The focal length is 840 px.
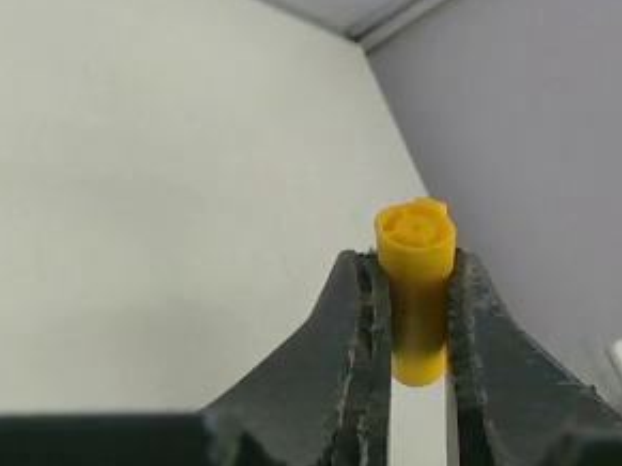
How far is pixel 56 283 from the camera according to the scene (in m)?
0.395

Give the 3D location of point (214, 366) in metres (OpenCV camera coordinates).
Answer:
(-0.048, 0.069, 0.452)

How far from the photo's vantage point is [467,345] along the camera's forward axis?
0.099 m

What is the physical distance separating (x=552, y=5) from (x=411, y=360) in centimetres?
71.8

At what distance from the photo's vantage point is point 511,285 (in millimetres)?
793

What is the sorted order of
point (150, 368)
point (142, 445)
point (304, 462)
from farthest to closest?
point (150, 368)
point (304, 462)
point (142, 445)

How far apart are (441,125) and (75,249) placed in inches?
19.77

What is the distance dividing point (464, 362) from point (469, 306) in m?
0.018

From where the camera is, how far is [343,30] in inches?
34.01

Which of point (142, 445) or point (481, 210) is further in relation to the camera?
point (481, 210)

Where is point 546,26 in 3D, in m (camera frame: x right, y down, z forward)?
(0.227, -0.200, 0.780)

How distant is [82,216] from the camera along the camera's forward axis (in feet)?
1.403

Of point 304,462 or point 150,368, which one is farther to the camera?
point 150,368

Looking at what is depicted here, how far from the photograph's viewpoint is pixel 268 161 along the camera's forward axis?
1.944ft

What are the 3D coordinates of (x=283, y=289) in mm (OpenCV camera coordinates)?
(-16, 35, 533)

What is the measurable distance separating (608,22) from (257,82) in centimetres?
34.7

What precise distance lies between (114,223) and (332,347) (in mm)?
359

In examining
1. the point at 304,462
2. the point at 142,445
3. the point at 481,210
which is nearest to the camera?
the point at 142,445

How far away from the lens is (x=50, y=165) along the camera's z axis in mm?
427

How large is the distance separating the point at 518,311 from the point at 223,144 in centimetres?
36.9

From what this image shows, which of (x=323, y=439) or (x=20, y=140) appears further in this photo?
(x=20, y=140)

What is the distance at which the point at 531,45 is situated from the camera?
0.788 m

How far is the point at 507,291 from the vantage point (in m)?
0.796
